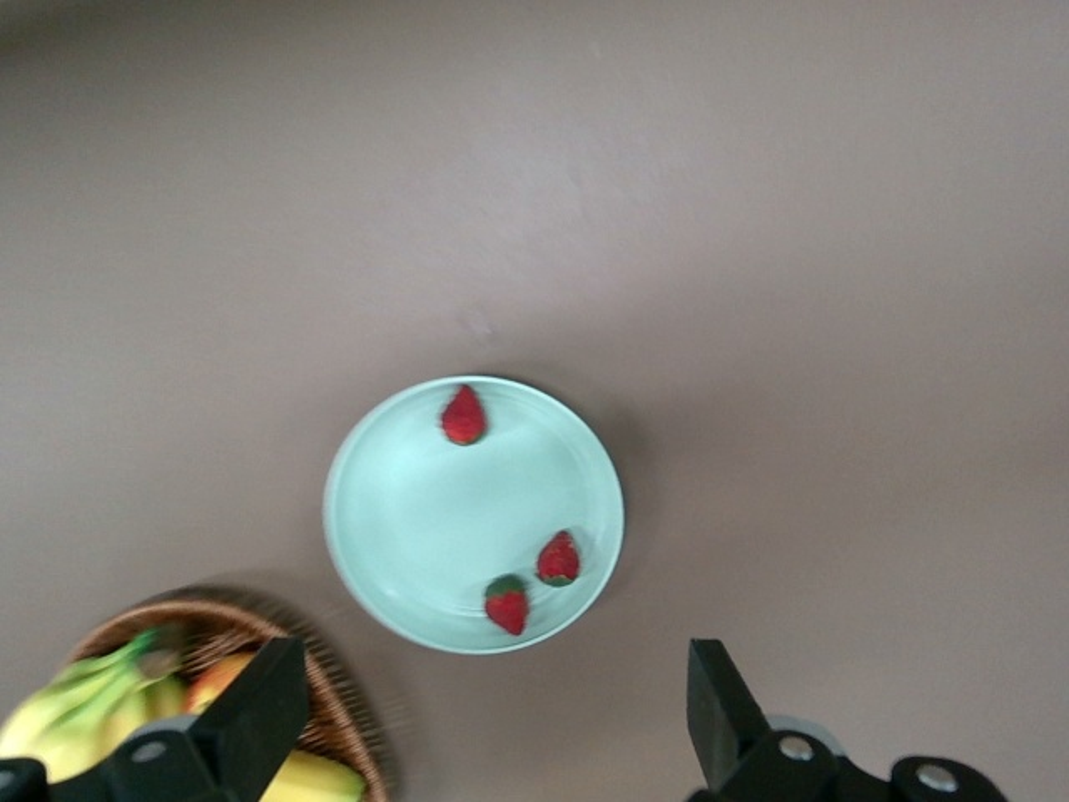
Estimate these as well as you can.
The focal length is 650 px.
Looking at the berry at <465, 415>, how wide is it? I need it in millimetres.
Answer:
28 mm.
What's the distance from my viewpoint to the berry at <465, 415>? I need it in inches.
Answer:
16.4 in.
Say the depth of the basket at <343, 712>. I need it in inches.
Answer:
17.9 in.
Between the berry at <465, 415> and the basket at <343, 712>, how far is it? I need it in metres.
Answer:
0.233 m.
